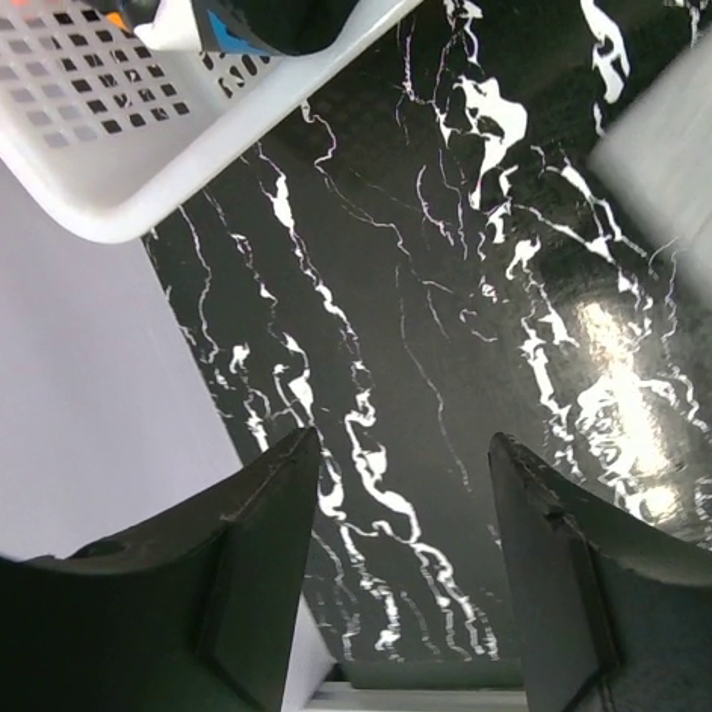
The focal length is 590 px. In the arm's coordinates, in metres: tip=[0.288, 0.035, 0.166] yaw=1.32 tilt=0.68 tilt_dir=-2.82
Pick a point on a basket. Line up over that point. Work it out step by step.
Basket: pixel (112, 129)
Spot straight below the gripper: (537, 319)
Gap right in the picture: about -0.185 m
Gap up in the picture: about 0.086 m
Picture right, in the arm's axes = (cos(yaw), sin(yaw)) = (cos(1.32), sin(1.32)) = (0.248, 0.969)
Picture up, in the arm's axes = (-sin(yaw), cos(yaw)) = (-0.969, 0.248)
Move = gap right * picture right + gap up * picture up = -0.185 * (0.248, 0.969) + 0.086 * (-0.969, 0.248) = (-0.129, -0.158) m
Goal = tip + move = (0.288, 0.035) + (-0.129, -0.158) = (0.159, -0.123) m
Distance to move = sqrt((-0.129)^2 + (-0.158)^2) = 0.204 m
Lined up before moving (within 0.02 m)? 0.204 >= 0.02, so no
